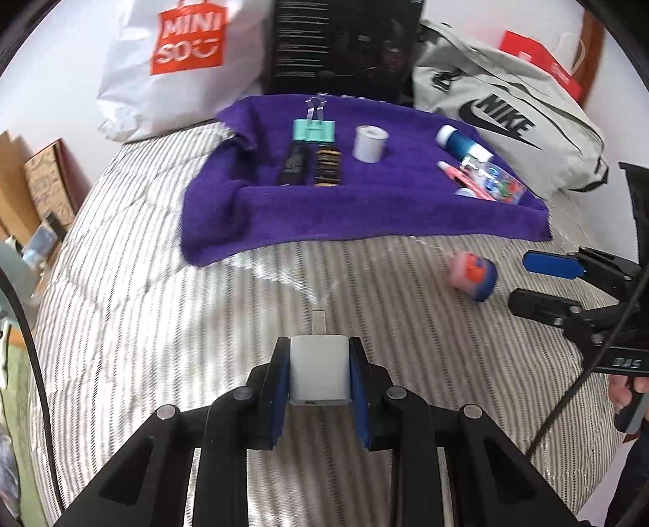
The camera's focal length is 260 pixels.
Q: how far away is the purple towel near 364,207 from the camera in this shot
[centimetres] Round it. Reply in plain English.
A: Depth: 17 cm.
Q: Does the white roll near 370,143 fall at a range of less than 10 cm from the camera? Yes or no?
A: No
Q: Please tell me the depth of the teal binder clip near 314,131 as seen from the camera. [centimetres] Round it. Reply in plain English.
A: 25 cm from the camera.
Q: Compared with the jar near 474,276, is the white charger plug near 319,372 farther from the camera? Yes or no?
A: No
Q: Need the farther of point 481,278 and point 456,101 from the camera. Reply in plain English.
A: Point 456,101 is further away.
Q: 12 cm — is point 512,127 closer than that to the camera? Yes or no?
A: No
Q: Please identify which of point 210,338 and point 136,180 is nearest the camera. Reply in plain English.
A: Point 210,338 is the nearer one.
